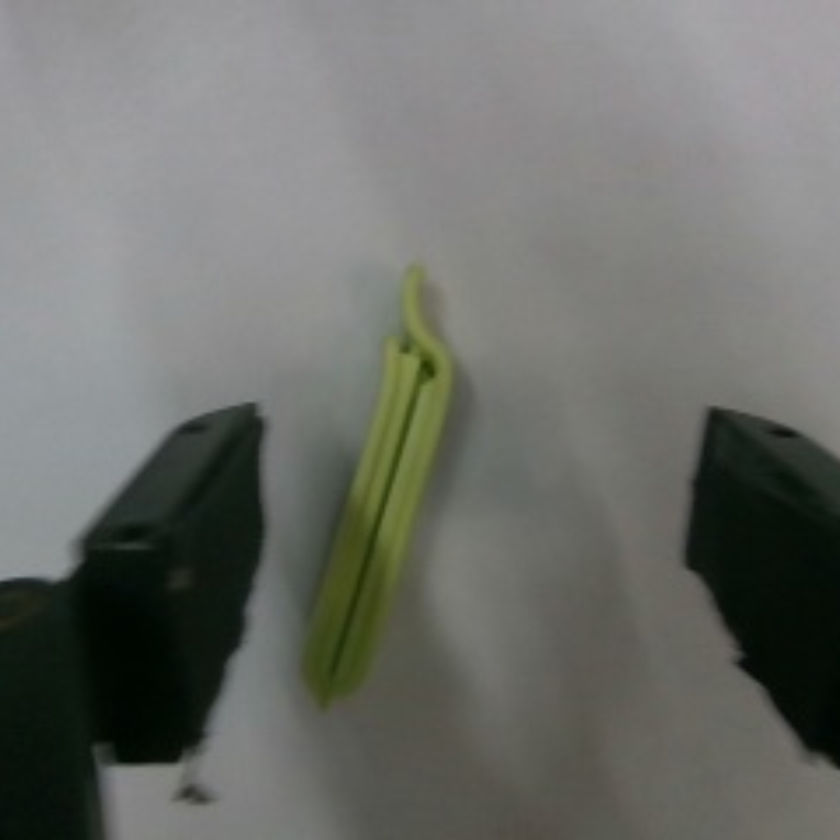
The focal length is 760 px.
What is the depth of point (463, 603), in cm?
12.7
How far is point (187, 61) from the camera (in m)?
0.13
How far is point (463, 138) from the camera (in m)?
0.13
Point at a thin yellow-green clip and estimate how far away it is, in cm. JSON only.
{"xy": [369, 551], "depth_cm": 11.3}
